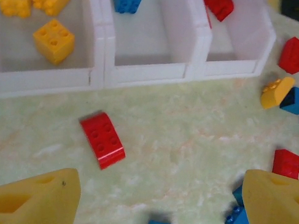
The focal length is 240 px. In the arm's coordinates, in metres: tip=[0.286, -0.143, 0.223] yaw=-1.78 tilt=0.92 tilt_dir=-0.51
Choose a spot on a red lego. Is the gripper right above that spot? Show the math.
Red lego: pixel (102, 140)
Where the gripper would land: (97, 174)
Gap right in the picture ≈ 0.000 m
Gap up in the picture ≈ 0.037 m
Picture right, in the arm's axes = (cos(yaw), sin(yaw)) = (cos(-1.78), sin(-1.78)) = (-0.208, -0.978)
Picture up, in the arm's axes = (-sin(yaw), cos(yaw)) = (0.978, -0.208)
Move = gap right × picture right + gap up × picture up = 0.000 × (-0.208, -0.978) + 0.037 × (0.978, -0.208) = (0.036, -0.008) m
Goal = tip + move = (0.286, -0.143) + (0.036, -0.008) = (0.322, -0.151) m
Length of the move = √(0.036² + (-0.008)²) = 0.037 m
Lined up (within 0.02 m)? 0.037 ≥ 0.02, so no
